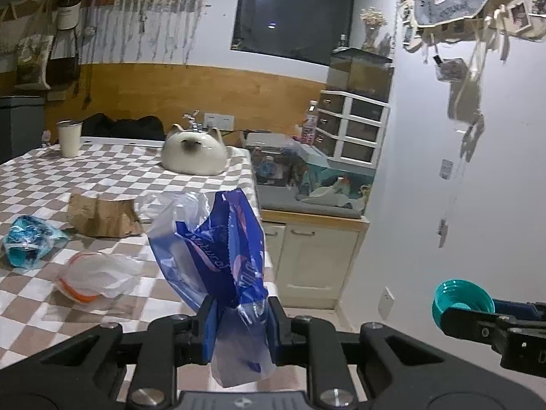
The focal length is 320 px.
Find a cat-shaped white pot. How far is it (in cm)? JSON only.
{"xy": [191, 153], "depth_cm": 77.3}
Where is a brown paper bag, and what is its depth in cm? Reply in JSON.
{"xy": [98, 217], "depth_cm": 42.9}
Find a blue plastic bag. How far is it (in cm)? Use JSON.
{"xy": [29, 238], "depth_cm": 33.8}
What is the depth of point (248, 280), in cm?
13.9
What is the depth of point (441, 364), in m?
0.064
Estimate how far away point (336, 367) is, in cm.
7.1
